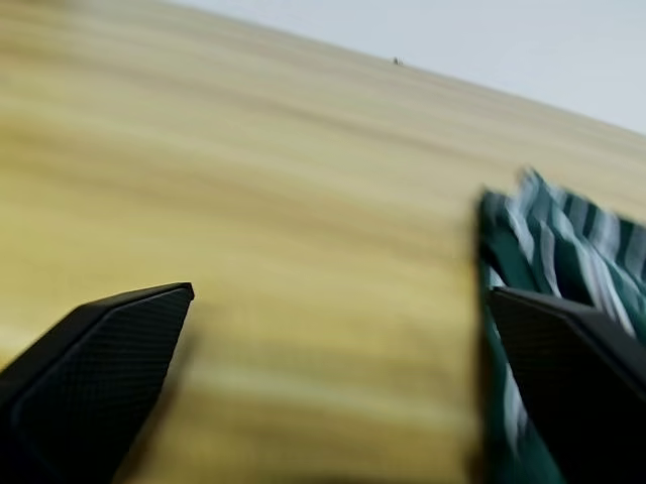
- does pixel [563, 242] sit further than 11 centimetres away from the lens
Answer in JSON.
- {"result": true}
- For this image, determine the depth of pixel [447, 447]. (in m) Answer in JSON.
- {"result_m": 0.109}
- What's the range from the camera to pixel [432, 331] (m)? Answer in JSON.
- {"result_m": 0.142}
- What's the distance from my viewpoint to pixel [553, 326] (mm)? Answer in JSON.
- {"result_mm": 67}
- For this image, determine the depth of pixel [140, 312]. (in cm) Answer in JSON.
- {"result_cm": 7.4}
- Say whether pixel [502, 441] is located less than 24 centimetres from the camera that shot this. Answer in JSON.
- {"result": true}
